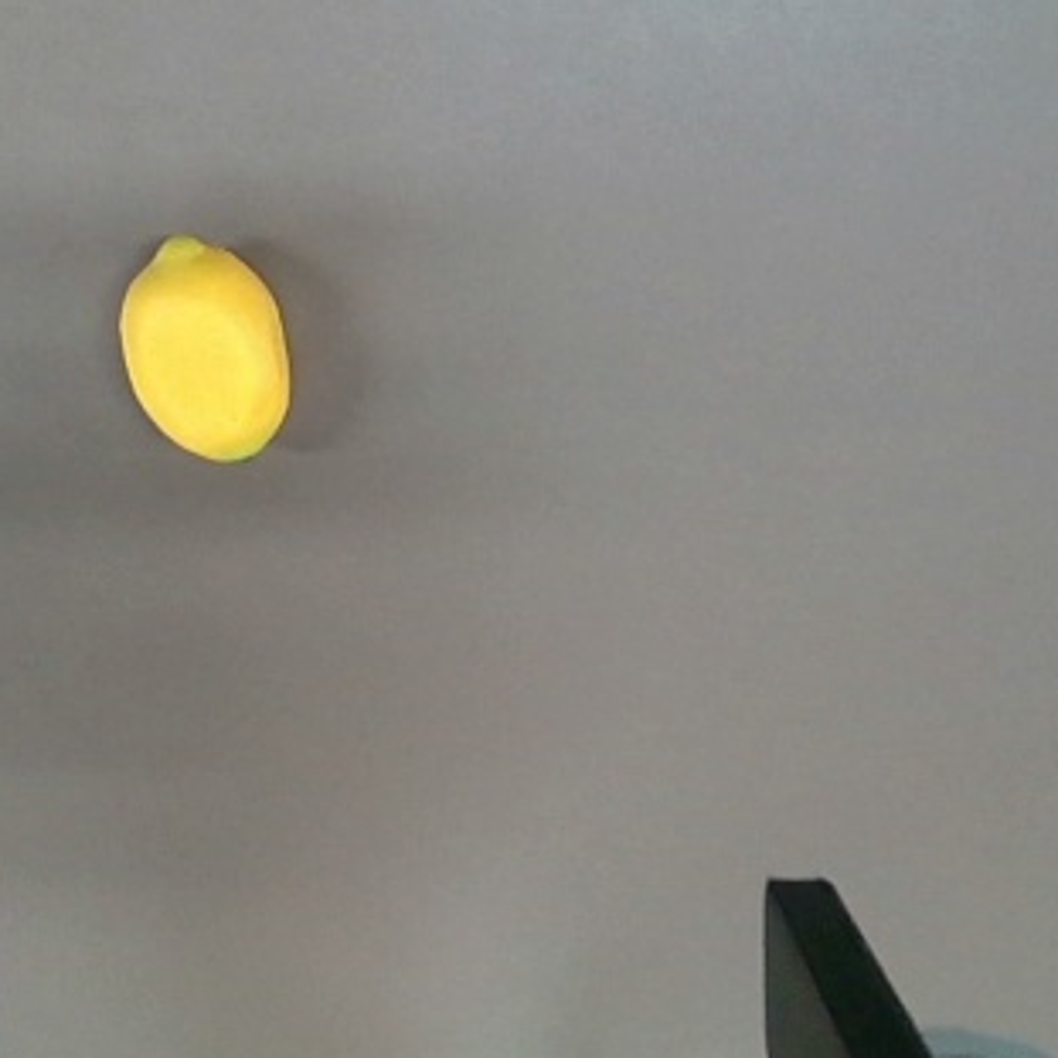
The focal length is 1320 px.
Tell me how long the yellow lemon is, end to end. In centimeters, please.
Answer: Roughly 8.8 centimetres
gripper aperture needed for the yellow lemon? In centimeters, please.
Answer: Roughly 6.1 centimetres
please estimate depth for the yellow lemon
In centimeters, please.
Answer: Roughly 50.4 centimetres
